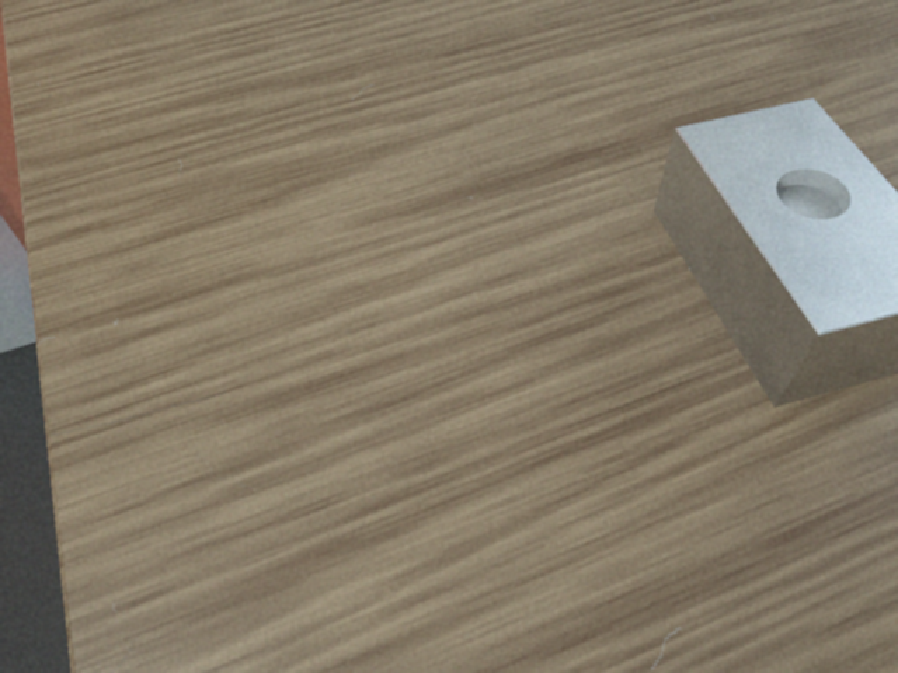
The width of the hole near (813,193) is 1 inch.
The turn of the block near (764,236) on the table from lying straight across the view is 74 degrees.
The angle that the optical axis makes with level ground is 54 degrees.
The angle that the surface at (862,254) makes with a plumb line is 90 degrees.
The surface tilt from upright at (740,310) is 0 degrees.
